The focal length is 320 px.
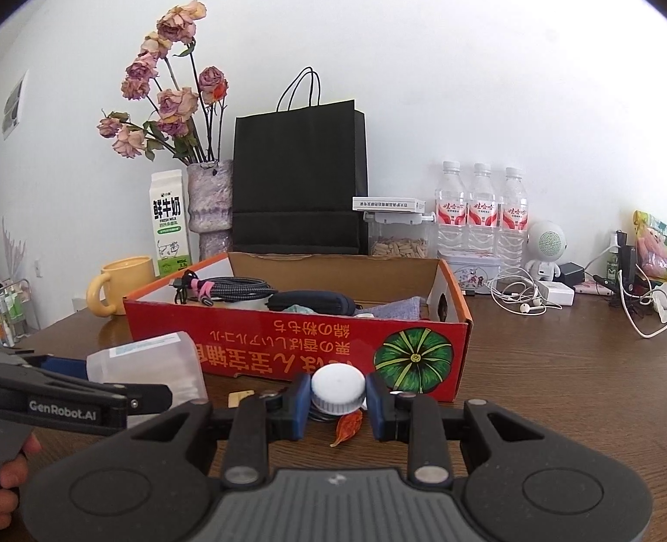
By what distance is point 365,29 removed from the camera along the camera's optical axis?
0.56 metres

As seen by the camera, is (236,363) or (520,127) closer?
(236,363)

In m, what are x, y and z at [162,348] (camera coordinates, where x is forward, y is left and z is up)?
(0.198, 0.120, -0.052)

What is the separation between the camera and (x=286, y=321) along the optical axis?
0.24 metres

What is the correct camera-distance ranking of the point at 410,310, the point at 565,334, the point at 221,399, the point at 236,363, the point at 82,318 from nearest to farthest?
1. the point at 221,399
2. the point at 236,363
3. the point at 410,310
4. the point at 565,334
5. the point at 82,318

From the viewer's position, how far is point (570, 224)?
0.55 m

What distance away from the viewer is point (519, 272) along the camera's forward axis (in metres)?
0.56

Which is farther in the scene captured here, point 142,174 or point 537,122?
point 142,174

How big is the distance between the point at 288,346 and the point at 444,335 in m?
0.12

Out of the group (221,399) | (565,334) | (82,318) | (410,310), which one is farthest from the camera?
(82,318)

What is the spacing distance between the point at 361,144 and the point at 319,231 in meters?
0.18

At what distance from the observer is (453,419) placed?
0.271 ft

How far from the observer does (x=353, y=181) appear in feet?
1.76

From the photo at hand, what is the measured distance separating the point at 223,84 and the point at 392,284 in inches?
17.03

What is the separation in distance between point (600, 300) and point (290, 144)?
26.13 inches

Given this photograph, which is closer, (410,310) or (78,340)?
(410,310)

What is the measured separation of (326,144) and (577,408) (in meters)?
0.53

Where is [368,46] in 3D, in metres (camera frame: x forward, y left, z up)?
(0.575, -0.073, 0.493)

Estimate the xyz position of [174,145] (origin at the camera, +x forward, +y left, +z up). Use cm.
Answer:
(65.6, 37.4, 30.6)

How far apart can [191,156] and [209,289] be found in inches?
17.41

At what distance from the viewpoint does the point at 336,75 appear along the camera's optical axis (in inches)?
24.01

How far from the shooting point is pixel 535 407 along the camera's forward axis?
0.21 metres

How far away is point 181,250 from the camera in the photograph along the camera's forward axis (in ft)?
2.06
